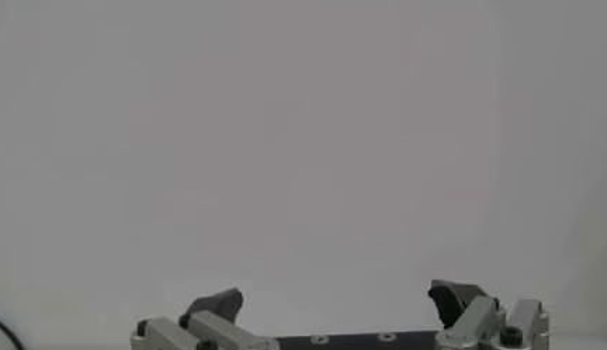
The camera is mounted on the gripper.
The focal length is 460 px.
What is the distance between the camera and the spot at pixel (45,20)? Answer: about 0.538 m
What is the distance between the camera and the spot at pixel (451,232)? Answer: about 0.525 m
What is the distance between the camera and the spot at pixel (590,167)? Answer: about 0.496 m
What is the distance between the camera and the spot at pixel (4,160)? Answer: about 0.567 m
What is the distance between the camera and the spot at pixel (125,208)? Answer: about 0.561 m
